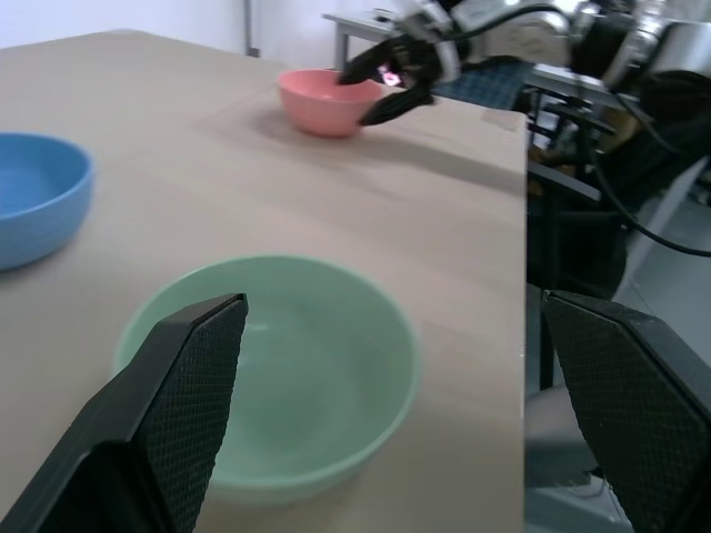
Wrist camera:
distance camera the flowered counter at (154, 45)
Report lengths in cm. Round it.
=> can't see any flowered counter
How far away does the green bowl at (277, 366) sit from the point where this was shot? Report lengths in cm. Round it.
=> around 24 cm
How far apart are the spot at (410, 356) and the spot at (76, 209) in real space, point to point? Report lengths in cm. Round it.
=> around 24 cm
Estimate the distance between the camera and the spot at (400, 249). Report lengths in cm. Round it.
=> around 35 cm
